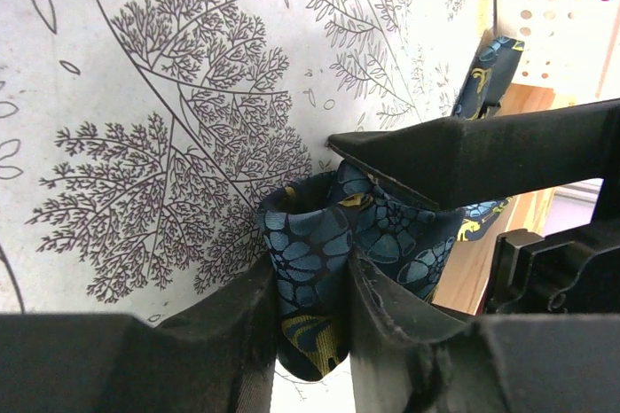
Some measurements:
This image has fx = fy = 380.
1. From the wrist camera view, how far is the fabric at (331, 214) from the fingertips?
3.6 cm
